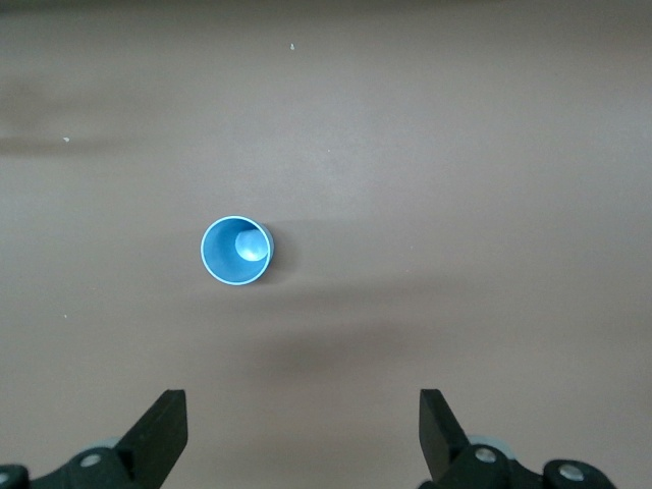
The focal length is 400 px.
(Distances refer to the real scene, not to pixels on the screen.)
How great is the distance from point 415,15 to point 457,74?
0.312 ft

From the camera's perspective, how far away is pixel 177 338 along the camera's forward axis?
22.28 inches

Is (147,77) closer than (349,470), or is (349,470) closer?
(147,77)

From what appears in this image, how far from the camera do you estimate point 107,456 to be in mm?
106

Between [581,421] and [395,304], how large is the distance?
33.2cm

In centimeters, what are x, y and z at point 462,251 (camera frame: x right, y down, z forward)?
(18.6, 0.3, 55.3)

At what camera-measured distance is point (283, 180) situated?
541 millimetres

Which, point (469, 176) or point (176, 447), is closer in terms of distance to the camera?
point (176, 447)

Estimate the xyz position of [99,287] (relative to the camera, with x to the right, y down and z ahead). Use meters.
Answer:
(-0.327, 0.055, 0.557)

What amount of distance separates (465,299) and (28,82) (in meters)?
0.67

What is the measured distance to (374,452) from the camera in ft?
1.92

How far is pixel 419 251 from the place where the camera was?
1.814ft

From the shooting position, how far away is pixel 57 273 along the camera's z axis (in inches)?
21.82

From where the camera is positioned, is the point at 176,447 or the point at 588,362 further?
the point at 588,362

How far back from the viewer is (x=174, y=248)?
21.72 inches

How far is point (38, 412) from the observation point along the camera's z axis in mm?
577

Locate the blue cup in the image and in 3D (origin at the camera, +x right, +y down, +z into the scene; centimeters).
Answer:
[237,251], at (-12.7, 0.3, 54.8)

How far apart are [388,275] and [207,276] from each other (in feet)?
0.84
